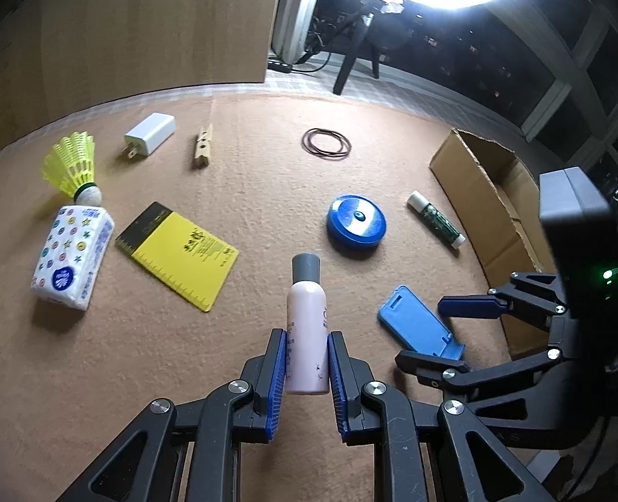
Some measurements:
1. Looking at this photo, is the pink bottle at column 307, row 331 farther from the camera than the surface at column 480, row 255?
no
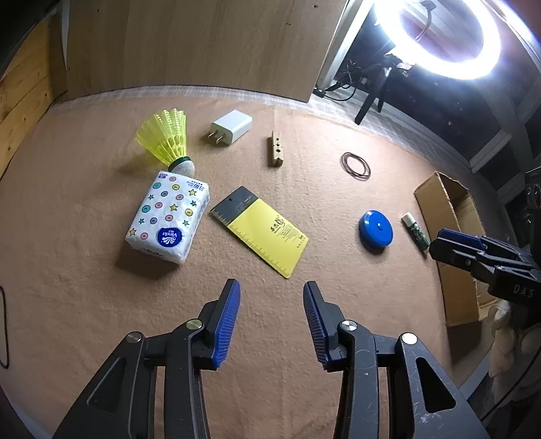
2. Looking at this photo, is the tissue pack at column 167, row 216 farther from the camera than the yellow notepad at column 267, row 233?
no
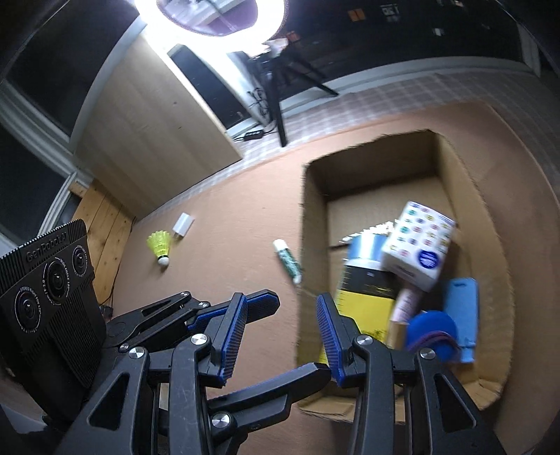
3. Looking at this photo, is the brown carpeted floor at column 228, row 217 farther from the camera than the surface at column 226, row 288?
yes
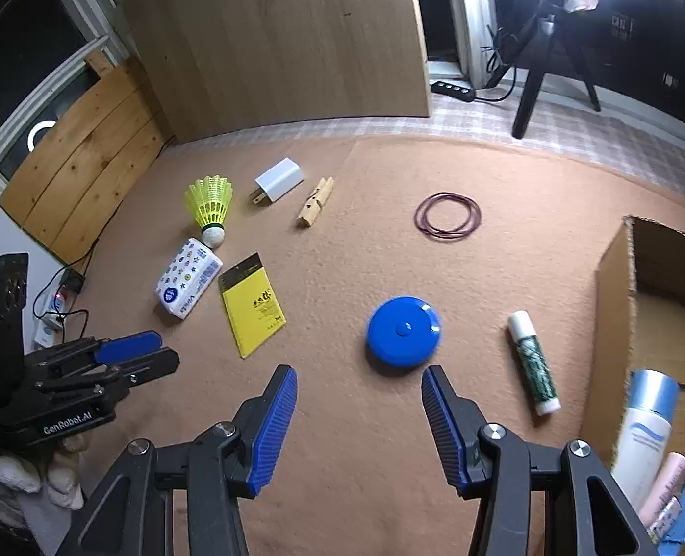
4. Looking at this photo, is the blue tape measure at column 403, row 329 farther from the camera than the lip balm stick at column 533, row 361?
yes
